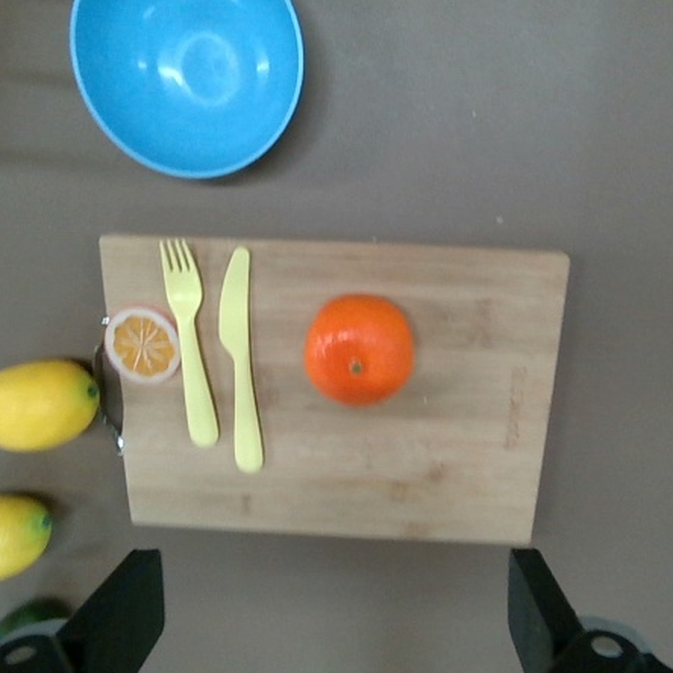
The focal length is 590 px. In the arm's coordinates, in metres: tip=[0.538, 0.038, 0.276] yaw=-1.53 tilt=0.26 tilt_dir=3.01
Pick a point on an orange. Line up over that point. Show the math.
Orange: at (358, 356)
Spot straight below the gripper: (374, 315)
Gap right in the image: about -0.009 m
Gap up in the image: about -0.023 m
Image right, in the arm's axes = (cos(yaw), sin(yaw)) = (cos(-1.53), sin(-1.53)) = (0.041, -0.999)
Image up, in the arm's axes = (-sin(yaw), cos(yaw)) = (0.999, 0.041)
Move = gap right * image right + gap up * image up = -0.009 * (0.041, -0.999) + (-0.023) * (0.999, 0.041) = (-0.023, 0.008) m
Goal = tip + move = (0.538, 0.038) + (-0.023, 0.008) = (0.515, 0.046) m
Length of the move = sqrt((-0.023)^2 + 0.008^2) = 0.024 m
Lined up before the move (within 0.02 m)? 0.024 >= 0.02, so no
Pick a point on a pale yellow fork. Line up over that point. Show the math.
Pale yellow fork: at (182, 281)
Spot straight below the gripper: (374, 315)
Gap right in the image: about -0.136 m
Gap up in the image: about 0.015 m
Image right, in the arm's axes = (cos(yaw), sin(yaw)) = (cos(-1.53), sin(-1.53)) = (0.041, -0.999)
Image up, in the arm's axes = (-sin(yaw), cos(yaw)) = (0.999, 0.041)
Move = gap right * image right + gap up * image up = -0.136 * (0.041, -0.999) + 0.015 * (0.999, 0.041) = (0.009, 0.136) m
Goal = tip + move = (0.538, 0.038) + (0.009, 0.136) = (0.547, 0.174) m
Length of the move = sqrt(0.009^2 + 0.136^2) = 0.136 m
Lined up before the move (within 0.02 m)? 0.136 >= 0.02, so no
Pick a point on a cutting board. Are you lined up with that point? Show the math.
Cutting board: at (438, 463)
Spot straight below the gripper: (374, 315)
Gap right in the image: about 0.047 m
Gap up in the image: about -0.132 m
Image right, in the arm's axes = (cos(yaw), sin(yaw)) = (cos(-1.53), sin(-1.53)) = (0.041, -0.999)
Image up, in the arm's axes = (-sin(yaw), cos(yaw)) = (0.999, 0.041)
Move = gap right * image right + gap up * image up = 0.047 * (0.041, -0.999) + (-0.132) * (0.999, 0.041) = (-0.130, -0.052) m
Goal = tip + move = (0.538, 0.038) + (-0.130, -0.052) = (0.408, -0.014) m
Length of the move = sqrt((-0.130)^2 + (-0.052)^2) = 0.140 m
Lined up (within 0.02 m)? 0.140 >= 0.02, so no
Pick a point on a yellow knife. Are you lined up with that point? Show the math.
Yellow knife: at (234, 309)
Spot straight below the gripper: (374, 315)
Gap right in the image: about -0.101 m
Gap up in the image: about -0.007 m
Image right, in the arm's axes = (cos(yaw), sin(yaw)) = (cos(-1.53), sin(-1.53)) = (0.041, -0.999)
Image up, in the arm's axes = (-sin(yaw), cos(yaw)) = (0.999, 0.041)
Move = gap right * image right + gap up * image up = -0.101 * (0.041, -0.999) + (-0.007) * (0.999, 0.041) = (-0.011, 0.101) m
Goal = tip + move = (0.538, 0.038) + (-0.011, 0.101) = (0.527, 0.139) m
Length of the move = sqrt((-0.011)^2 + 0.101^2) = 0.102 m
Lined up (within 0.02 m)? 0.102 >= 0.02, so no
